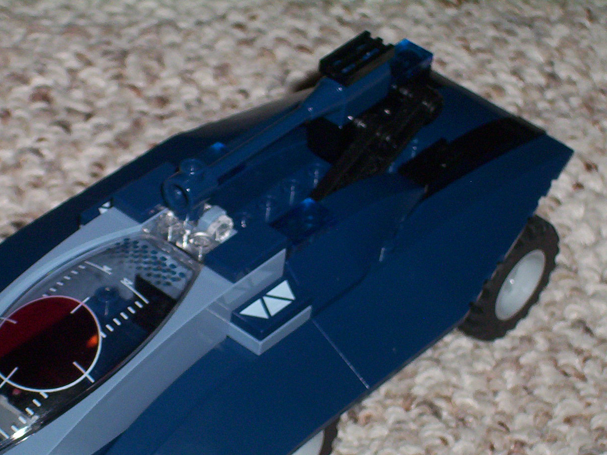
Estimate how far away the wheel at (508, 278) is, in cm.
64.7
